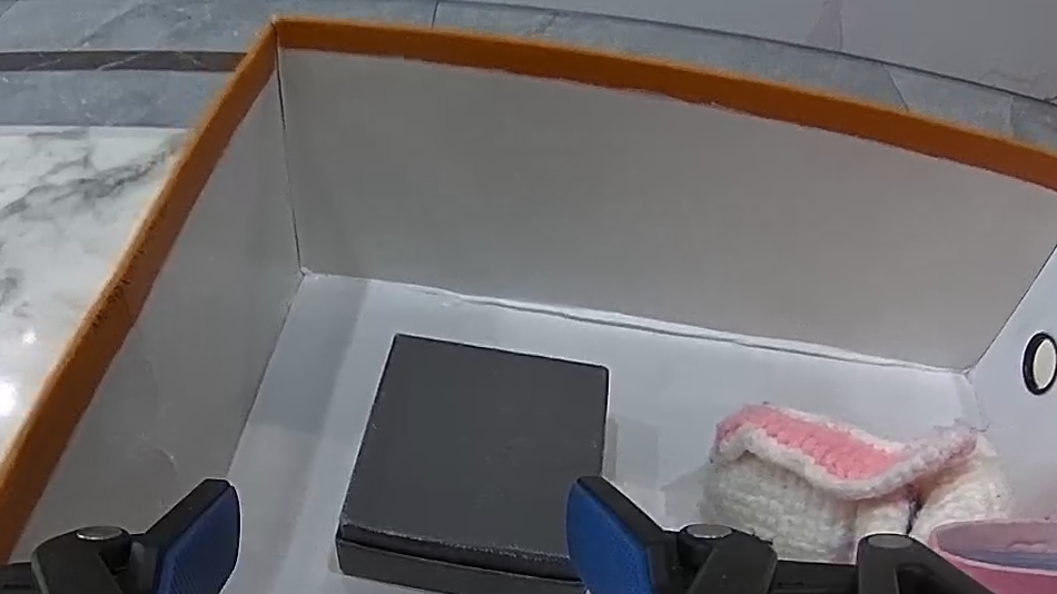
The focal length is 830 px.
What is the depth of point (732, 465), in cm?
22.6
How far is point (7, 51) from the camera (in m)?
1.230
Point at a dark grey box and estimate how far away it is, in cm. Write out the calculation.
Pixel: (474, 451)
Endpoints: (455, 593), (495, 349)
Size in the image = sqrt((495 - 455)^2 + (593 - 349)^2) = 247 px
Real size ≈ 7.7 cm
Distance = focal length * real size / size in the image = 830 * 7.7 / 247 = 25.9 cm
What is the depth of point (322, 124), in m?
0.272
